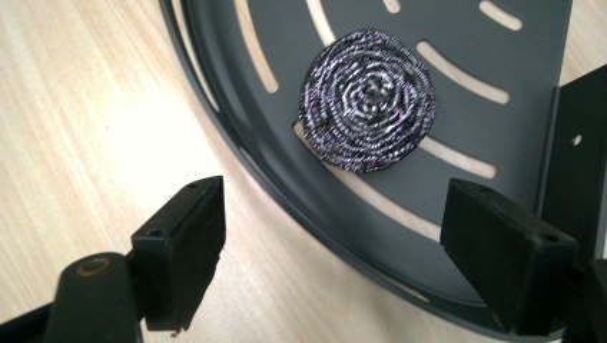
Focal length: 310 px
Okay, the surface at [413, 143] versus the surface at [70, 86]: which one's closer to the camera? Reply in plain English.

Closer: the surface at [413, 143]

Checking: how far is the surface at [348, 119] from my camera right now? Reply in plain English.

Depth: 13 cm.

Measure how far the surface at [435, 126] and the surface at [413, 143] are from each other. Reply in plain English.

It's about 4 cm.

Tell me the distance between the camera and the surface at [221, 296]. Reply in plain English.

That's 17 cm.

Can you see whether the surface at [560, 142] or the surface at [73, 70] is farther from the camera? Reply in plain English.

That's the surface at [73, 70].

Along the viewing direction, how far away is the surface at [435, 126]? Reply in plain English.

It's about 17 cm away.

